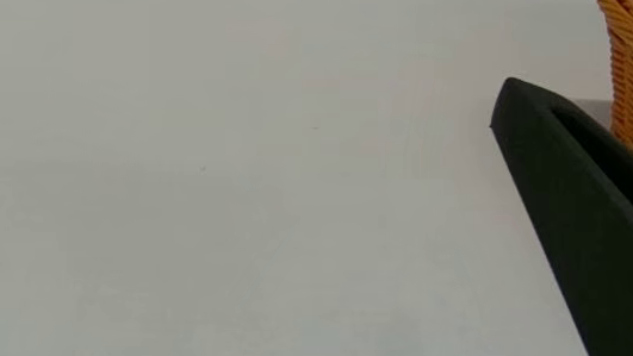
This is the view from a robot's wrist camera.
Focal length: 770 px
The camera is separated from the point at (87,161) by 40.7cm.
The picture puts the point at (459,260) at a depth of 41.3cm.
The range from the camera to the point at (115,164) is 41.0cm.
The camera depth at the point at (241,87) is 48.3cm.
